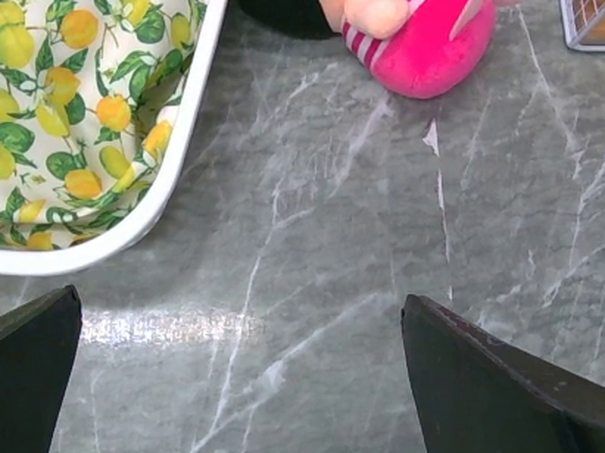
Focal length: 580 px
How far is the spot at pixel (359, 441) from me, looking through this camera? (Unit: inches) 13.5
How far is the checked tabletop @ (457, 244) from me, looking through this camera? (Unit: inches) No checked tabletop visible.
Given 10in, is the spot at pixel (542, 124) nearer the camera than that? No.
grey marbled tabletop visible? Yes.
